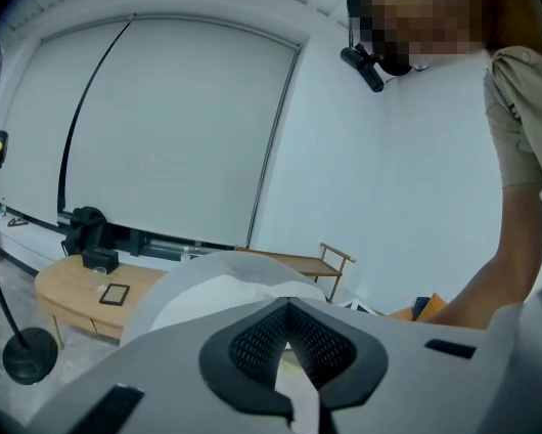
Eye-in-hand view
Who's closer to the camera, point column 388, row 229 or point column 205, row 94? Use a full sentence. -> Looking at point column 388, row 229 and point column 205, row 94, the camera sits closer to point column 205, row 94.
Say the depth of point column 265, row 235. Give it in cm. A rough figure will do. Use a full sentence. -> Point column 265, row 235 has a depth from the camera of 108 cm.
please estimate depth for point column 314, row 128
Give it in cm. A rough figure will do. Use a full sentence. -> Point column 314, row 128 lies at roughly 105 cm from the camera.
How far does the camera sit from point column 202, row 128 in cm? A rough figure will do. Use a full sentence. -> Along the camera's viewing axis, point column 202, row 128 is 102 cm out.
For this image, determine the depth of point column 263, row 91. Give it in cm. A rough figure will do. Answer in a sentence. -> The distance from the camera to point column 263, row 91 comes out to 108 cm.
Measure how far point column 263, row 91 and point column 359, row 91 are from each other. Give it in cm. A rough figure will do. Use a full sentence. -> Measured in 3D, the distance from point column 263, row 91 to point column 359, row 91 is 92 cm.
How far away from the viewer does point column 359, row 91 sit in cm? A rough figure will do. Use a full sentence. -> The camera is separated from point column 359, row 91 by 110 cm.
